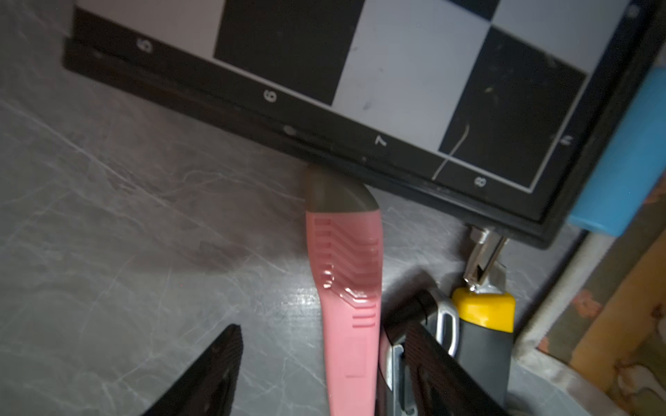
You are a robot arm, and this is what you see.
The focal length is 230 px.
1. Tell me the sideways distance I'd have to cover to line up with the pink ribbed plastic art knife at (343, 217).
7 millimetres to the right
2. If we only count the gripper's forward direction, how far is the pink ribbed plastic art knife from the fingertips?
Approximately 24 millimetres
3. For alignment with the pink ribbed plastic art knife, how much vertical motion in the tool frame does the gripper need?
39 millimetres up
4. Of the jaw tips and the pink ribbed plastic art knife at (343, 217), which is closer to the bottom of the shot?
The jaw tips
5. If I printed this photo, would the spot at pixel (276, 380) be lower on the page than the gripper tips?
Yes
